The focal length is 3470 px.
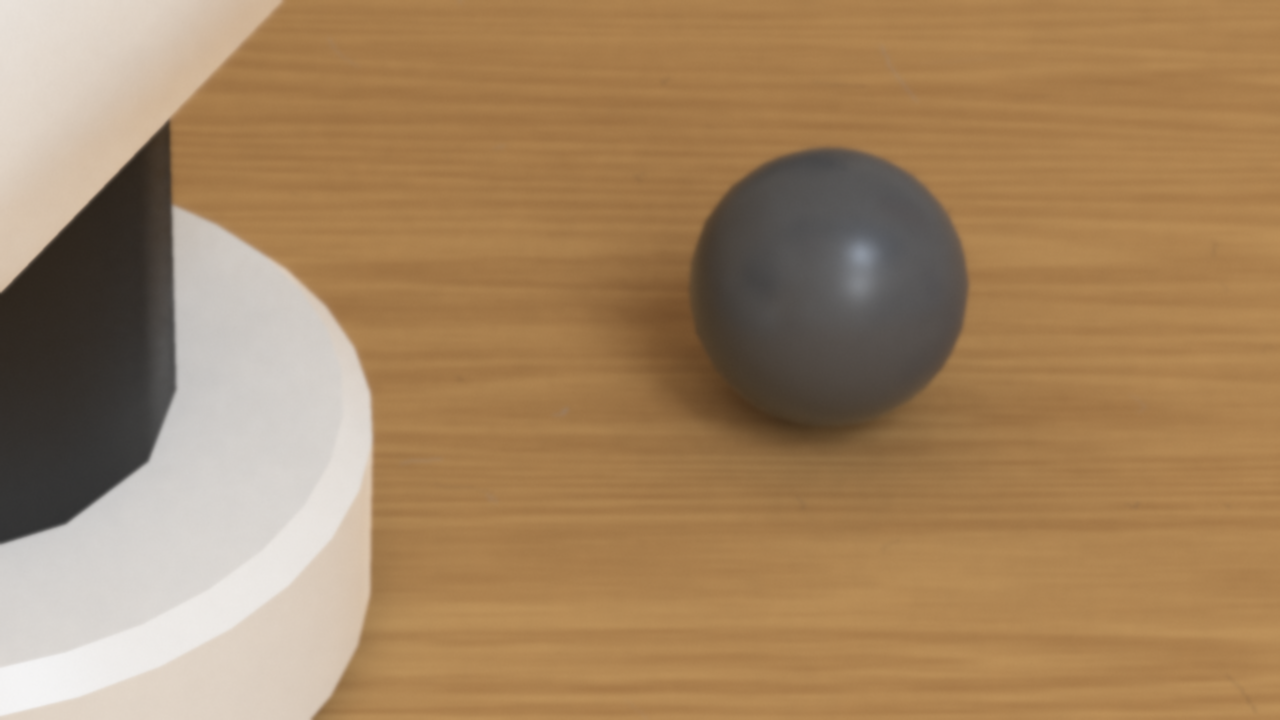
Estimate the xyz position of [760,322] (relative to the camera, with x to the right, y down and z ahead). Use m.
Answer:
(0.018, -0.006, 0.515)

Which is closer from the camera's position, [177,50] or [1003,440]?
[177,50]

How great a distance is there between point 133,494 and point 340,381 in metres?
0.038

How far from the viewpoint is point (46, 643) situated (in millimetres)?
430

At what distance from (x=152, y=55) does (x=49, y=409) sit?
5.6 centimetres

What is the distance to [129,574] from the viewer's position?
1.452 feet

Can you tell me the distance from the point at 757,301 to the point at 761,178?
2.1cm

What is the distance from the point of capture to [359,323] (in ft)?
1.820

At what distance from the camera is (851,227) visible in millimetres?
512

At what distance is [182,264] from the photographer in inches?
19.78

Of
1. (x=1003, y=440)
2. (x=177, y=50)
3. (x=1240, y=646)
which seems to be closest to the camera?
(x=177, y=50)

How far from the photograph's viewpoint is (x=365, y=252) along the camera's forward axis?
0.572 m

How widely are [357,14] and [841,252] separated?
159 mm

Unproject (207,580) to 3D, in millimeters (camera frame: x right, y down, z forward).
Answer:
(-55, 28, 442)

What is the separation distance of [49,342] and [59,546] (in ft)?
0.096

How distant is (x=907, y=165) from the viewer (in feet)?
1.984

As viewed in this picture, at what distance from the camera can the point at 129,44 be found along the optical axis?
0.397 metres

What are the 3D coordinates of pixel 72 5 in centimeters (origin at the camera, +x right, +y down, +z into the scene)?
(-6.3, -3.9, 38.5)

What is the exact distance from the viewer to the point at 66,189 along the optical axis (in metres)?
0.398

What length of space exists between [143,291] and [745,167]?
0.176 meters

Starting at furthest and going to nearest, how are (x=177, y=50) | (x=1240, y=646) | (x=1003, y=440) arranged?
(x=1003, y=440)
(x=1240, y=646)
(x=177, y=50)
